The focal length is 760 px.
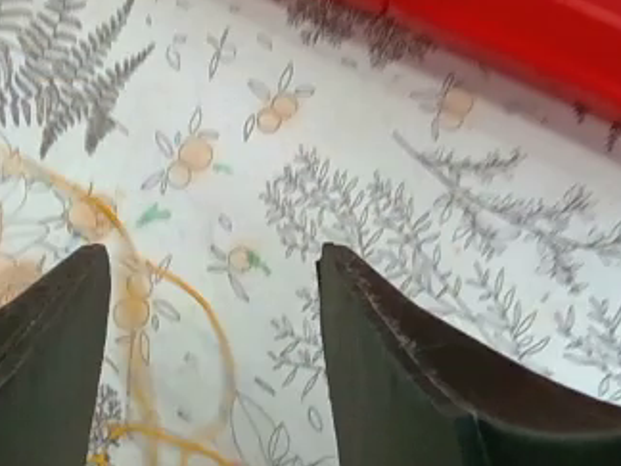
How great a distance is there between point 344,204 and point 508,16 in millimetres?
80

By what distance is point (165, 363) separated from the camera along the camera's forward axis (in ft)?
0.830

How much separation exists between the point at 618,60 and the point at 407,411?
0.176 metres

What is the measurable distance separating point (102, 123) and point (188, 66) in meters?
0.039

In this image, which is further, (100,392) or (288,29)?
(288,29)

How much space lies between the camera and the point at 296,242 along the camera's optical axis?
260mm

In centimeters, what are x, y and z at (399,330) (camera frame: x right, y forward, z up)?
(1.1, 10.2, -1.3)

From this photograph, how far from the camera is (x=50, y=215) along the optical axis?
27.0 cm

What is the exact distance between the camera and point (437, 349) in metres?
0.095

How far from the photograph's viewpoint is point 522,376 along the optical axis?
89mm

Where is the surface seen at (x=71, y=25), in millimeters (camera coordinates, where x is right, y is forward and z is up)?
(-96, 289, 83)

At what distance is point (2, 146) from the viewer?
27.8 centimetres

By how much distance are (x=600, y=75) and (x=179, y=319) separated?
153 millimetres

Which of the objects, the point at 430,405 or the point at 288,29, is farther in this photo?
the point at 288,29

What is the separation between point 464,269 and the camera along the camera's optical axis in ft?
0.831

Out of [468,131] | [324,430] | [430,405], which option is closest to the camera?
[430,405]

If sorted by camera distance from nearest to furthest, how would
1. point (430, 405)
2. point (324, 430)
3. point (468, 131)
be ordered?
point (430, 405) → point (324, 430) → point (468, 131)

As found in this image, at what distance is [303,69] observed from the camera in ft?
0.903

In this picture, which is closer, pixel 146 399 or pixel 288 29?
pixel 146 399

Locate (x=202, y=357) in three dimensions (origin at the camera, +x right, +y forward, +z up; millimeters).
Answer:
(-36, 253, -41)

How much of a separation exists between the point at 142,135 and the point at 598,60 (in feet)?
0.507

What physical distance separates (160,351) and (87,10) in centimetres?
14.0

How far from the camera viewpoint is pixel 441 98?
26.8 centimetres
